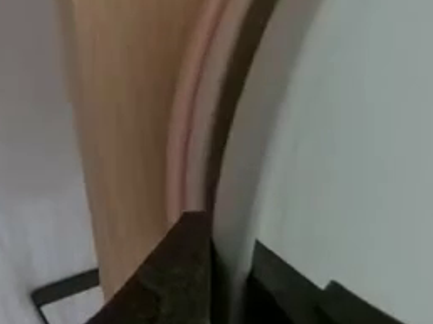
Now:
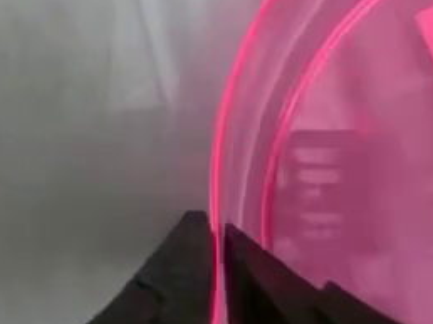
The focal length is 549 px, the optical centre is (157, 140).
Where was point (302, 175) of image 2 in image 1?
out of view
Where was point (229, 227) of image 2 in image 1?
on the gripper
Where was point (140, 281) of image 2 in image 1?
on the gripper
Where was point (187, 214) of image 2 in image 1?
on the gripper
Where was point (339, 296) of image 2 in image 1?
on the gripper
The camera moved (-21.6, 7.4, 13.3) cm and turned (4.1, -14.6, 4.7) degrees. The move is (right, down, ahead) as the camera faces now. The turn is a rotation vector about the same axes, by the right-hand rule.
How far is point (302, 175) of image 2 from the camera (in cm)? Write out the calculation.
Same point in image 1: out of view, so can't triangulate
Depth ~ 11.7 cm
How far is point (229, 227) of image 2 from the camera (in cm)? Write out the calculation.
Same point in image 1: it moves with the camera, so can't triangulate
Depth ~ 10.0 cm
